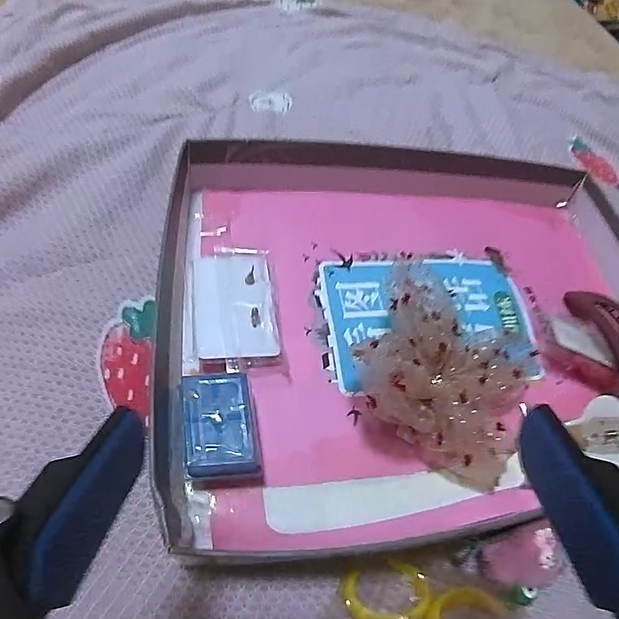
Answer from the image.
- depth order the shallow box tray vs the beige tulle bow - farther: the shallow box tray
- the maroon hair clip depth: 0.251m
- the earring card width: 0.043m
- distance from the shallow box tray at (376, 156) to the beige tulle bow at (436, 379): 0.157m
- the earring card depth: 0.243m
